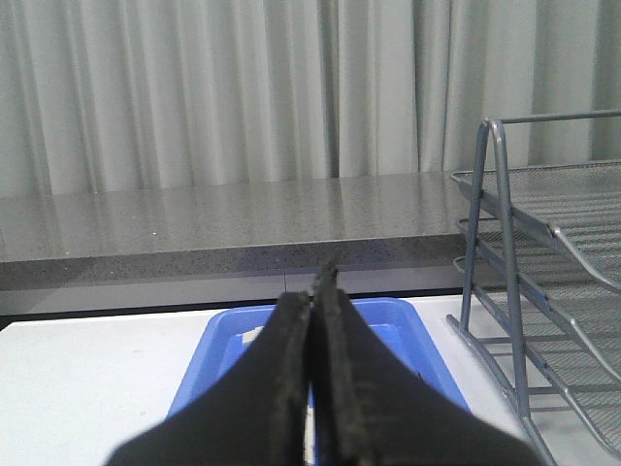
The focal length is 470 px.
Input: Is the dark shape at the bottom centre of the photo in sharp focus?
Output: No, it is blurry, while the things behind it look much sharper.
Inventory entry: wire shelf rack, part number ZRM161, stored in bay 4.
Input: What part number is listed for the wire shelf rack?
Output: The part number listed is ZRM161.
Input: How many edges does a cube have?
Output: Twelve edges.
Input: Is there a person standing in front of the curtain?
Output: No, nobody is there.
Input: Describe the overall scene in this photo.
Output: A blue tray sits on a white surface, partly hidden by a dark, blurry pointed shape in the foreground. A grey metal wire rack stands on the right. Behind them are a speckled grey ledge and a pale, pleated curtain.
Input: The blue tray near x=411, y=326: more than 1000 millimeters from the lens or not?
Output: No
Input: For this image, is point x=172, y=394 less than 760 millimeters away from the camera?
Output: Yes
